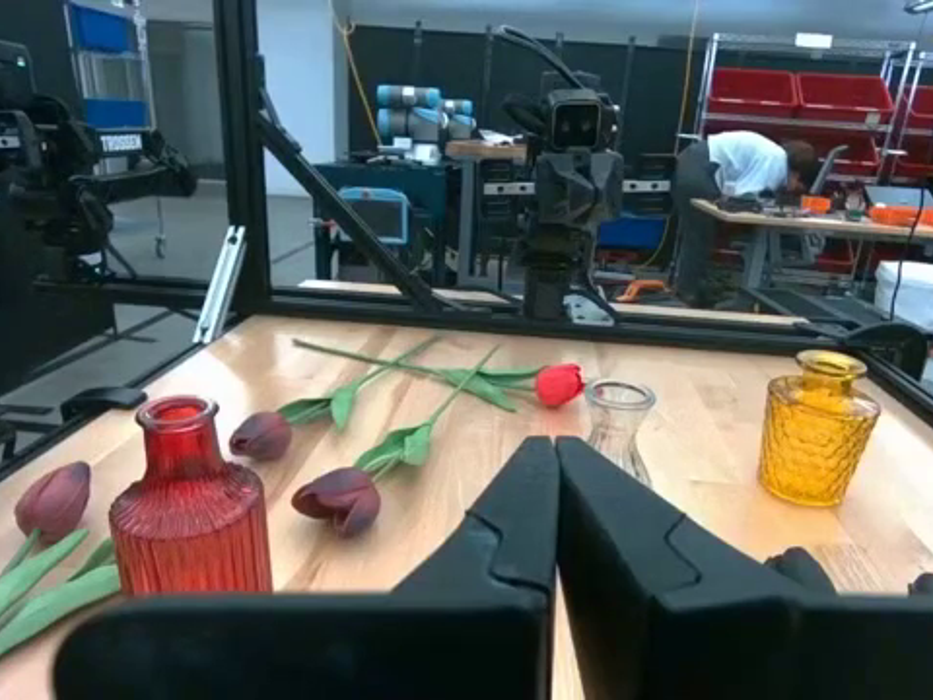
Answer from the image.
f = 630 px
Query: Which side of the frame, right or left, is free of the yellow vase?
A) left
B) right
Result: A) left
Query: To put the yellow vase dead centre, is aiming the camera a bit more to the left the correct fix?
A) yes
B) no
Result: B) no
